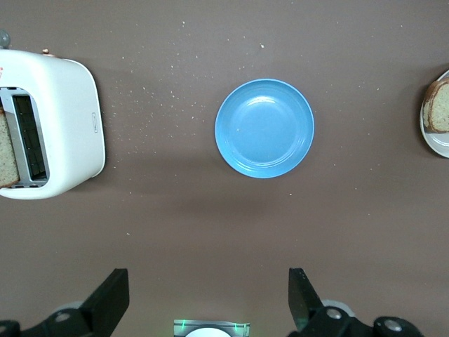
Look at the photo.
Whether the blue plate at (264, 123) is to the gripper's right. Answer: Yes
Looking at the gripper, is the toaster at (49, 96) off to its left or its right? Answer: Left
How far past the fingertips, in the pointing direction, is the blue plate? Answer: 40.3 centimeters
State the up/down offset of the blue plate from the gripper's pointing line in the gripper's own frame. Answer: 12.6 centimeters up
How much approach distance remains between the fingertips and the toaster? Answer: 24.0 centimeters
